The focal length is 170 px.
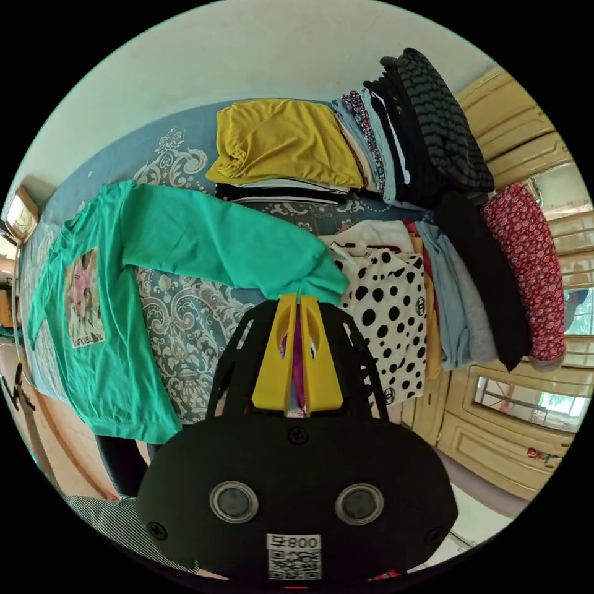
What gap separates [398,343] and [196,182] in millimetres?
758

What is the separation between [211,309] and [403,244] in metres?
0.560

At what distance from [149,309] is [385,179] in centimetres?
82.1

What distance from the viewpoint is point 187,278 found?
0.411 metres

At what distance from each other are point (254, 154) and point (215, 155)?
21.9 centimetres

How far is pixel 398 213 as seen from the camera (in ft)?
1.783

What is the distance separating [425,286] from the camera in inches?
17.38

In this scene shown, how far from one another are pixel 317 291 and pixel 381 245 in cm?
23.6

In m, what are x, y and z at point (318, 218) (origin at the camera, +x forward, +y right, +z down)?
(0.492, 0.056, -0.252)

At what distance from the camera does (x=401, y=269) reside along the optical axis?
0.397 metres

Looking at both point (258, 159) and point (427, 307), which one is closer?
point (258, 159)

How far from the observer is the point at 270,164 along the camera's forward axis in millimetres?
367

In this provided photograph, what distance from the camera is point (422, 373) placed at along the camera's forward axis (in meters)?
0.427

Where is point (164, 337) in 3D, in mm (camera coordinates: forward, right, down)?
(394, -379, 99)

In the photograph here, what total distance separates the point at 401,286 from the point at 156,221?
0.713 metres

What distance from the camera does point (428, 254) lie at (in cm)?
45.6

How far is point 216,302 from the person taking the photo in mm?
430

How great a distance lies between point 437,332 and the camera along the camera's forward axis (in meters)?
0.443

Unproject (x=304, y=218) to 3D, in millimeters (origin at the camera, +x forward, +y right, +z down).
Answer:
(484, 13, -247)
